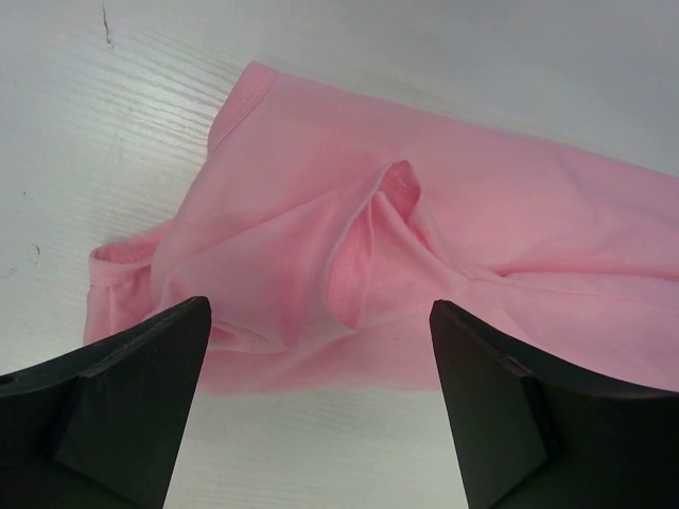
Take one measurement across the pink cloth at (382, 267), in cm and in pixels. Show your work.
True size ≈ 17.1 cm
Edges: (382, 101), (382, 385)
Apparent size = 385 - 101 = 284 px
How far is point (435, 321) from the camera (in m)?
0.143
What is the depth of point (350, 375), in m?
0.250
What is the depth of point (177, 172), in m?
0.217
